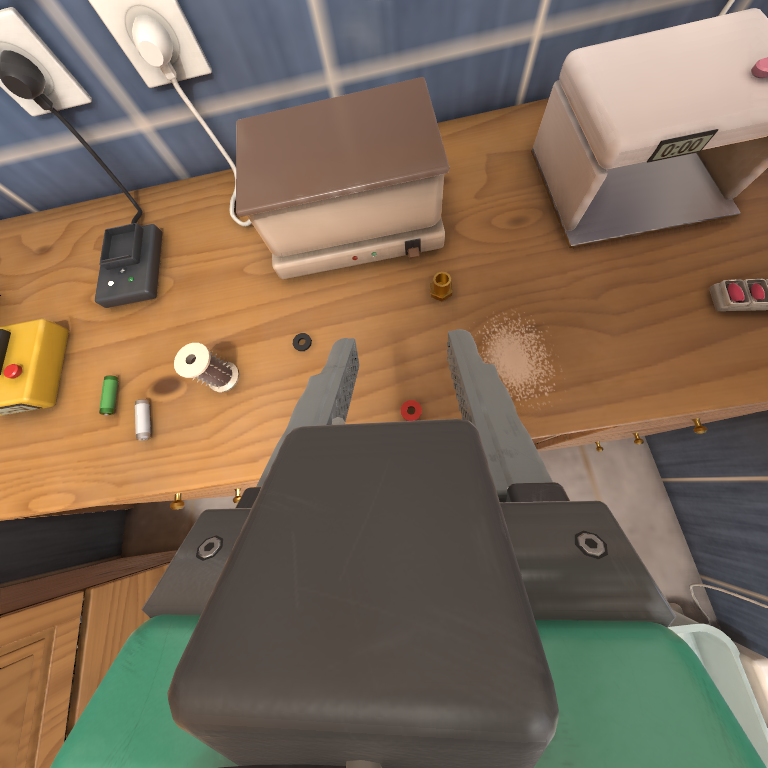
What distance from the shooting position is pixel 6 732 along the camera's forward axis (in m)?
0.469

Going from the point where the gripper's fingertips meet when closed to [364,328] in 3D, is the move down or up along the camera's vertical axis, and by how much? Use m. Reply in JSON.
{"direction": "up", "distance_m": 0.051}

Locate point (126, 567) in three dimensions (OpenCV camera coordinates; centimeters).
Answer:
(-67.6, 48.2, 83.7)

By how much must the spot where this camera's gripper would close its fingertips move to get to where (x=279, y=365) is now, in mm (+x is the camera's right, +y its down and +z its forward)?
(-139, -5, 229)

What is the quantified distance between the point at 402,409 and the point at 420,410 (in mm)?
20

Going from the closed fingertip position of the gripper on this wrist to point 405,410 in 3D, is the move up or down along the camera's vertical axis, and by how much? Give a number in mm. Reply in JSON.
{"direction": "down", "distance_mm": 48}

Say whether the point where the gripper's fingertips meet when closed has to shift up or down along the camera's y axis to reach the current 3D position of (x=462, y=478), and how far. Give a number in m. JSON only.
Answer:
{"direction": "down", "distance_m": 0.030}

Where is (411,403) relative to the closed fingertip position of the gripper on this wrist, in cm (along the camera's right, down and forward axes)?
(2.2, 4.0, 19.2)

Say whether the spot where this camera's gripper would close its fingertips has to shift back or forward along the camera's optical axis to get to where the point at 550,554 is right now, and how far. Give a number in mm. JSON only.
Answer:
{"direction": "back", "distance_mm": 115}

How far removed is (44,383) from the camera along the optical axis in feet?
1.331

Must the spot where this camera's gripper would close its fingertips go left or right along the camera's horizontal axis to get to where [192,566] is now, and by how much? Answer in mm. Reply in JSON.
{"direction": "left", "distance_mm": 44}

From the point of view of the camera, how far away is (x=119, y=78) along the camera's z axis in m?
0.392

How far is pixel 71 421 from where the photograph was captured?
40.7cm

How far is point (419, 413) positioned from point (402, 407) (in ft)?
0.066

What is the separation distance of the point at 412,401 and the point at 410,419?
21mm

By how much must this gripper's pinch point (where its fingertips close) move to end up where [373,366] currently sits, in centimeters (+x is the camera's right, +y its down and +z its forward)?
(-2.2, -0.2, 21.4)

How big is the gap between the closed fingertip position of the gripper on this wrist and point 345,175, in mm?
250

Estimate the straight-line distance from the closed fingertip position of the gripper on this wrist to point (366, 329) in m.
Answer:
0.237

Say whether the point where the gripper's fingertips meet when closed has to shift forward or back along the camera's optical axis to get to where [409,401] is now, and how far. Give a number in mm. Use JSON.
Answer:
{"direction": "forward", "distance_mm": 193}

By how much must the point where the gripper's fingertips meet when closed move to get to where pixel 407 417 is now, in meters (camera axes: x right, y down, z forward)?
(0.017, 0.056, 0.187)
